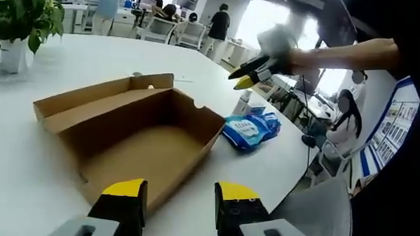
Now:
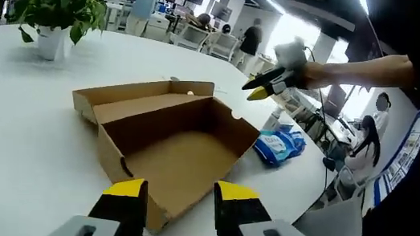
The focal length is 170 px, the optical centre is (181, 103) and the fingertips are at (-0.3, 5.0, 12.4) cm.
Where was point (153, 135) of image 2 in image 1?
[114, 135]
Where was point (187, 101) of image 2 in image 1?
[145, 96]
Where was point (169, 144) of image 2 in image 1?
[132, 142]
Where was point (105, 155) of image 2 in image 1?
[67, 163]
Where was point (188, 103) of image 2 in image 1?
[146, 98]
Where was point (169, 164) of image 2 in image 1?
[133, 164]
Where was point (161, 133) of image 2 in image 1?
[123, 132]
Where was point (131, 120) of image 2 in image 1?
[89, 124]
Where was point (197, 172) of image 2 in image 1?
[164, 168]
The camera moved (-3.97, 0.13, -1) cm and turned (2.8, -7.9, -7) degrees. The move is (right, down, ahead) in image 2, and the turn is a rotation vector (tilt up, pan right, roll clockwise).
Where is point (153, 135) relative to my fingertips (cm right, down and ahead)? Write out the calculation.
Same point in image 1: (114, 135)
Lens distortion: too large to triangulate
Depth by eye ≈ 33.9 cm
Right of the camera = (x - centre x) * depth / focal length = (153 - 181) * 33.9 / 170 = -5.6 cm
Down from the camera = (y - centre y) * depth / focal length = (135 - 103) * 33.9 / 170 = 6.4 cm
From the fingertips = (right, down, depth) - fingertips = (-5.6, 6.4, 33.9) - (-0.3, 5.0, 12.4) = (-5.3, 1.4, 21.5) cm
Is that point where the fingertips would close? no
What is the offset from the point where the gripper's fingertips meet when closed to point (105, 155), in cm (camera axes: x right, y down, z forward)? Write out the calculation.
Same point in image 1: (67, 163)
Lens distortion: too large to triangulate
Depth by eye ≈ 21.9 cm
Right of the camera ≈ -10.9 cm
Down from the camera ≈ 7.4 cm
From the fingertips = (right, down, depth) - fingertips = (-10.9, 7.4, 21.9) - (-0.3, 5.0, 12.4) = (-10.6, 2.4, 9.5) cm
Is that point where the fingertips would close? no
